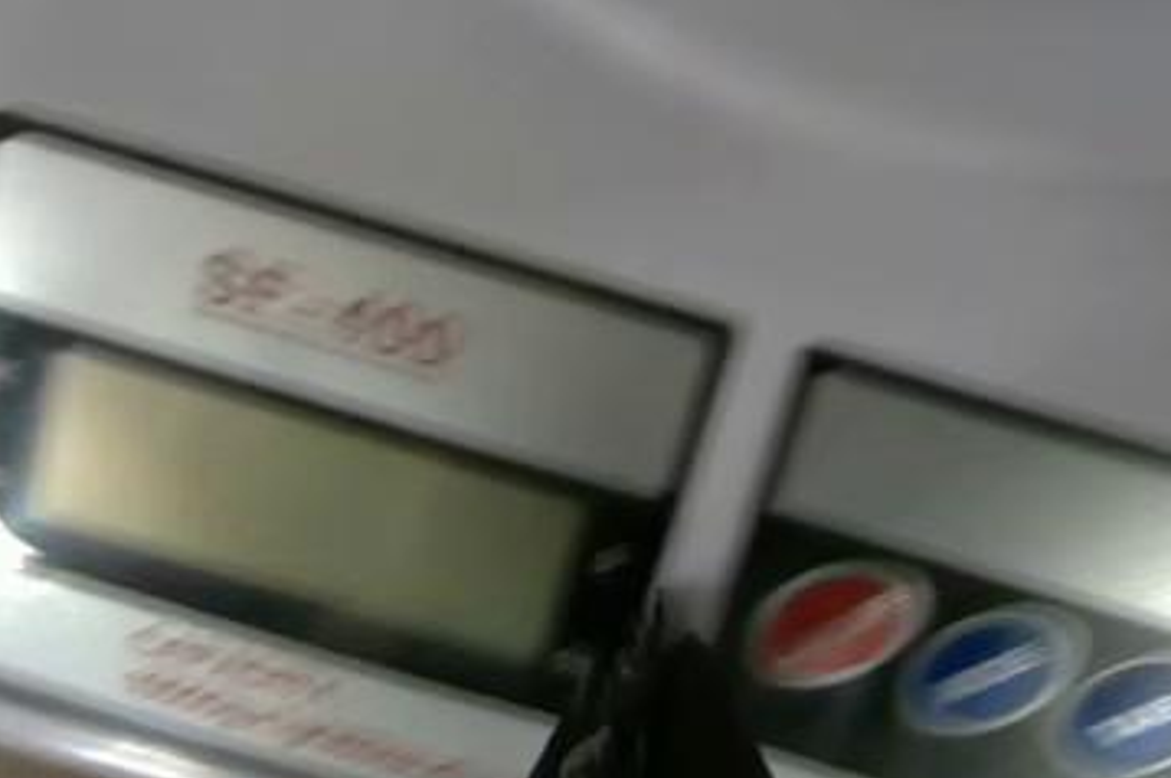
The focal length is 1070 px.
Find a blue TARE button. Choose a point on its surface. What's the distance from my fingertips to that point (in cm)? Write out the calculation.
Where the fingertips would meet: pixel (665, 697), depth ≈ 9.5 cm
Blue TARE button: pixel (996, 661), depth ≈ 9.5 cm
Forward = object depth - fingertip depth = 9.5 - 9.5 = 0.0 cm
Right of the fingertips ≈ 3.0 cm
Down from the fingertips ≈ -0.3 cm
Straight-line distance = sqrt(forward^2 + right^2 + down^2) = sqrt(0.0^2 + 3.0^2 + (-0.3)^2) = 3.0 cm
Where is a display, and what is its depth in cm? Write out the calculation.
Location: (240, 485)
Opposite edges: (40, 426), (567, 584)
Size in pixels = sqrt((567 - 40)^2 + (584 - 426)^2) = 550 px
Physical size ≈ 5.1 cm
Depth = focal length * physical size / size in pixels = 1070 * 5.1 / 550 = 9.9 cm
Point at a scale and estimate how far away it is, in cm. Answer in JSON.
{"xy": [691, 161], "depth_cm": 8.8}
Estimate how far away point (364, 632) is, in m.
0.099
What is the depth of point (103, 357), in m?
0.095
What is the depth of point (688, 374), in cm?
9.2
